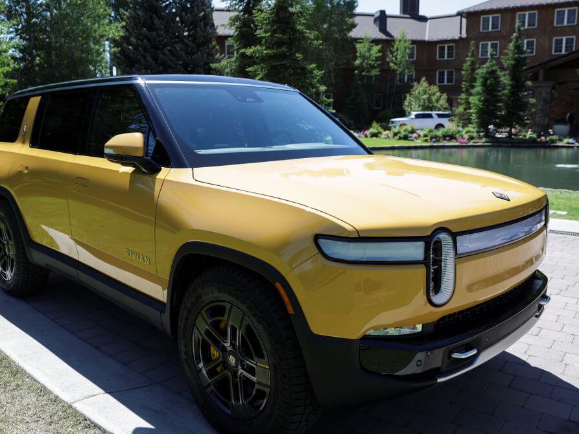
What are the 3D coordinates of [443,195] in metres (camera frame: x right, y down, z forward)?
(0.76, -0.10, 2.59)

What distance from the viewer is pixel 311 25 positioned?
162ft

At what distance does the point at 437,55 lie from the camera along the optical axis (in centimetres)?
5781

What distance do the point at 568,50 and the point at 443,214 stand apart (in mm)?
58301

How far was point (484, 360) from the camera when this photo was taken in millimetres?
2516

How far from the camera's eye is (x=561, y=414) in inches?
125

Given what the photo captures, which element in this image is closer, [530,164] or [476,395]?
[476,395]

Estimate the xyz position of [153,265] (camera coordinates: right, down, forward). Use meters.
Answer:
(-0.80, 0.29, 3.11)

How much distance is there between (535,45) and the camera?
172 feet

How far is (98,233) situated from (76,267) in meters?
0.57

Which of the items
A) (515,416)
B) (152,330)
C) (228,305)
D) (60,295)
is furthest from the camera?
(60,295)

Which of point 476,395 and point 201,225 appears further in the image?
point 476,395

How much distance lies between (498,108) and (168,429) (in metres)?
38.4

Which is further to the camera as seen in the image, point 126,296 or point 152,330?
point 152,330

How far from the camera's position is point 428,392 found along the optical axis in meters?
3.46

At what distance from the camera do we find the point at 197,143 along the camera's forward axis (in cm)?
326

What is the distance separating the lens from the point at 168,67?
34.3 metres

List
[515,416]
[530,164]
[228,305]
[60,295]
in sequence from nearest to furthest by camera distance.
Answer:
1. [228,305]
2. [515,416]
3. [60,295]
4. [530,164]

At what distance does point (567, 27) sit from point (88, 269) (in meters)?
57.9

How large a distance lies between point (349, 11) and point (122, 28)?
23.4m

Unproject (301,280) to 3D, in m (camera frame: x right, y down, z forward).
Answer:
(0.05, 0.27, 2.29)

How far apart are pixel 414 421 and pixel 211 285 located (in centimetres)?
149

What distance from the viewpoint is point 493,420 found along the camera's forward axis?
3.12 meters
